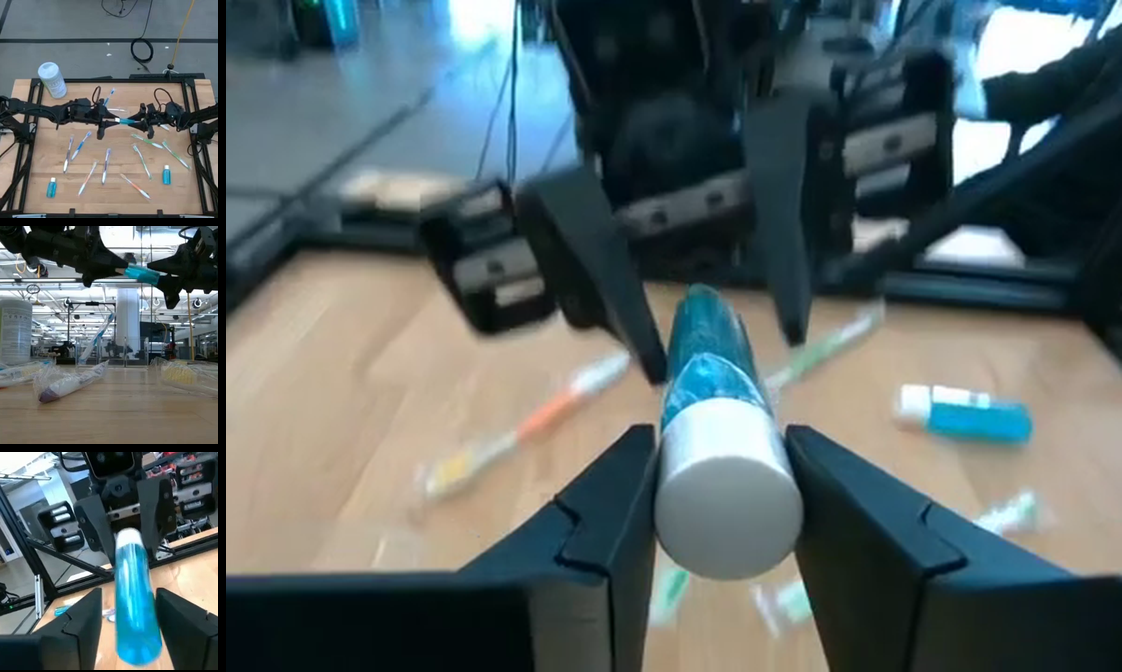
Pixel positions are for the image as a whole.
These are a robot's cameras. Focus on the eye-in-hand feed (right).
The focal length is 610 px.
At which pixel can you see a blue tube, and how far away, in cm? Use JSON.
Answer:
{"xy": [707, 430], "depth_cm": 8.9}

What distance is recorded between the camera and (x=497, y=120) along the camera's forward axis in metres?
3.308

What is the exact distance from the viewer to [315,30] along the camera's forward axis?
3877mm

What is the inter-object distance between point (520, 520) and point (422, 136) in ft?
10.313

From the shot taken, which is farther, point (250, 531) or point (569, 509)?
point (250, 531)

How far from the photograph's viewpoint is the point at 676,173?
203 mm

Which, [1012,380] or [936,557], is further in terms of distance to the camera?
[1012,380]

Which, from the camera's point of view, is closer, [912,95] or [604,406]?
[912,95]

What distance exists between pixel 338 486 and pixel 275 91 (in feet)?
12.877

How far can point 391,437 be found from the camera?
14.54 inches

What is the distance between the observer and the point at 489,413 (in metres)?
0.396

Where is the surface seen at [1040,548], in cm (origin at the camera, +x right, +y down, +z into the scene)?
(21.4, 12.4, 35.3)

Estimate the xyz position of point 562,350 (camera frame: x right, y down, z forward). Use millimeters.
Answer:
(-84, 11, 456)

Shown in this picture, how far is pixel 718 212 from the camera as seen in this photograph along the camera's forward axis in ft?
0.686

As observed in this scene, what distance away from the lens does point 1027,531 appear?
36.2cm

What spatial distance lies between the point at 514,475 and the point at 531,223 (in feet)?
0.699

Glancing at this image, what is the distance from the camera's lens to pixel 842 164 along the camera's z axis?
189 mm

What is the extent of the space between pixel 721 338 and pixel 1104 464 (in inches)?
16.24
